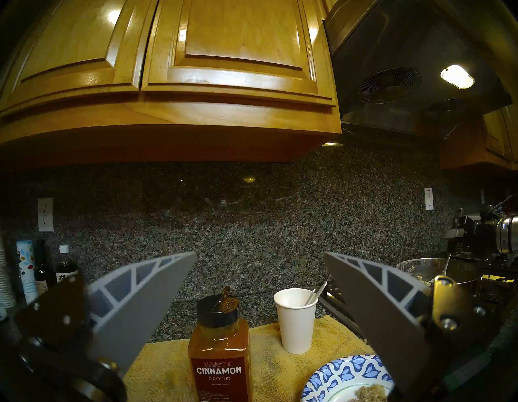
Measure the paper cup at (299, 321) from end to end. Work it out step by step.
Real size ≈ 12.6 cm
Endpoints: (293, 288), (305, 352)
Apparent size = √((305 − 293)² + (352 − 288)²) = 65 px
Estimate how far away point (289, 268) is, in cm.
69.3
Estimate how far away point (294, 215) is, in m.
0.708
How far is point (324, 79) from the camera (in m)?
0.421
